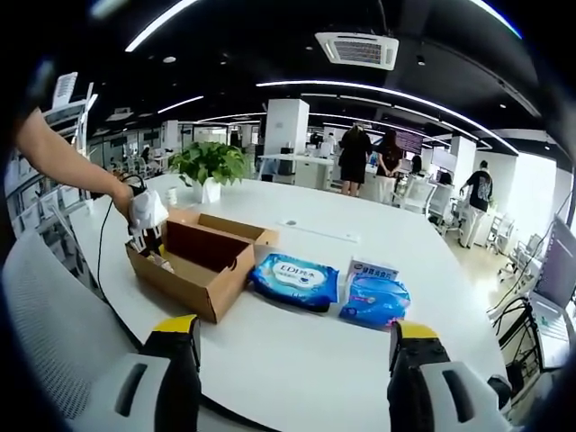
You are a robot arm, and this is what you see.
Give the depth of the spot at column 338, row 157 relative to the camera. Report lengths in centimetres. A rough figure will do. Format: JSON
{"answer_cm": 293}
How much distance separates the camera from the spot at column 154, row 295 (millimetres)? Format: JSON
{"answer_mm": 317}
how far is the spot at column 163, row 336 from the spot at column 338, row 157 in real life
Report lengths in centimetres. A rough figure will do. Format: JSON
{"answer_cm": 323}
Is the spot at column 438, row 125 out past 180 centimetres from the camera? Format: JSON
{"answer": true}
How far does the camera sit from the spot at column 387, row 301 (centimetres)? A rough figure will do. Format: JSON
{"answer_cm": 31}
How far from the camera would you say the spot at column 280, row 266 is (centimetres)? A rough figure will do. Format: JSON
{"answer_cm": 41}
